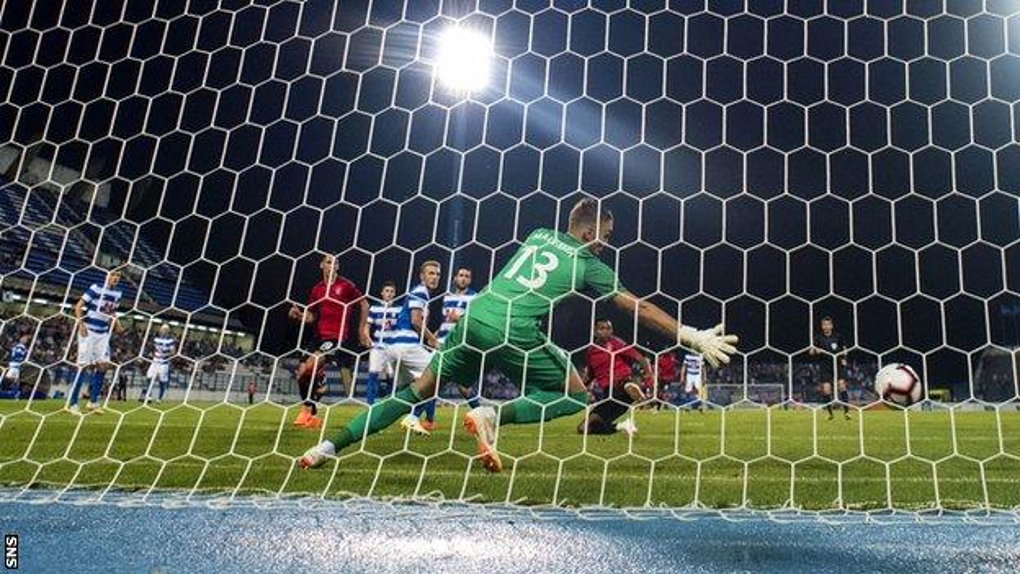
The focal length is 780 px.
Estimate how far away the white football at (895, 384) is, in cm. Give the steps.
Endpoints: (874, 384), (922, 384)
True span ≈ 26.4 cm
Apparent span = 922 - 874 = 48 px
Distance from the camera = focal length · true span / apparent span = 780 · 26.4 / 48 = 429.0 cm
